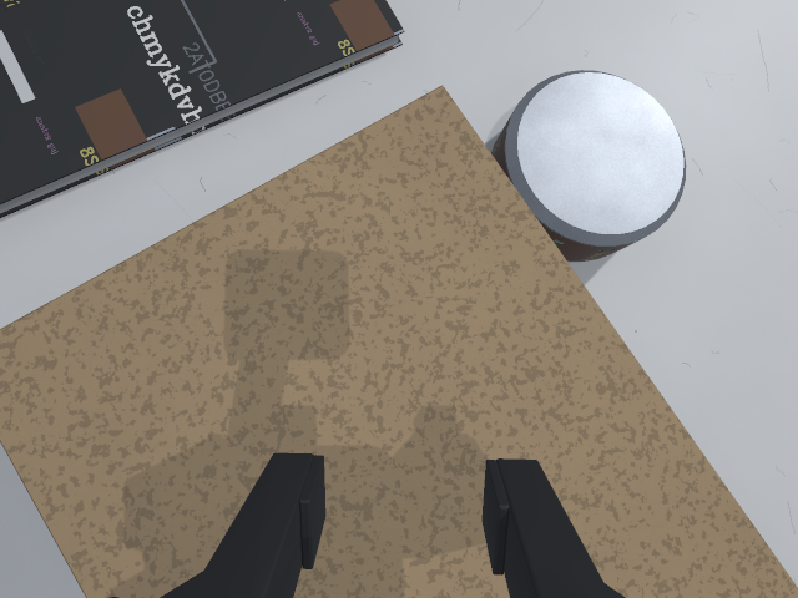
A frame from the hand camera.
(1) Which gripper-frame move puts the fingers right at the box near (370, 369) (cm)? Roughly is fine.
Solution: Left 1 cm; up 0 cm; forward 6 cm
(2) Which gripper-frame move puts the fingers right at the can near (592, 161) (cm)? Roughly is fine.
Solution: Right 8 cm; up 8 cm; forward 12 cm
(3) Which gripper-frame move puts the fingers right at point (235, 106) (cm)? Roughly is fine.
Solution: Left 8 cm; up 10 cm; forward 15 cm
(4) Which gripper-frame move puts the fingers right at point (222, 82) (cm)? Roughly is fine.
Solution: Left 9 cm; up 11 cm; forward 15 cm
